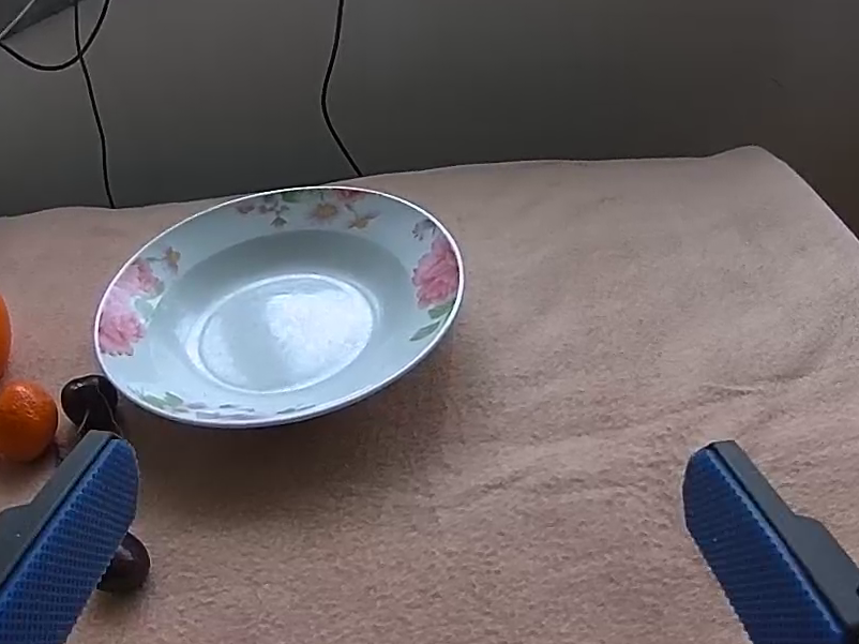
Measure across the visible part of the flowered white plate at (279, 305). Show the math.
Actual span ≈ 17.5 cm
Opposite edges: (96, 348), (461, 266)
Span in pixels = √((461 − 96)² + (348 − 266)²) = 374 px
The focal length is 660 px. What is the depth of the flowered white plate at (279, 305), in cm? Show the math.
Distance from the camera = focal length × actual span ÷ span in pixels = 660 × 17.5 ÷ 374 = 30.9 cm
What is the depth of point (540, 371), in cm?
28.7
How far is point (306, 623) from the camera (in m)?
0.194
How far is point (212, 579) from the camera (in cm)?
20.9
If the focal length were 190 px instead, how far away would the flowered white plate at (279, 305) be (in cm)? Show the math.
Distance from the camera = focal length × actual span ÷ span in pixels = 190 × 17.5 ÷ 374 = 8.9 cm
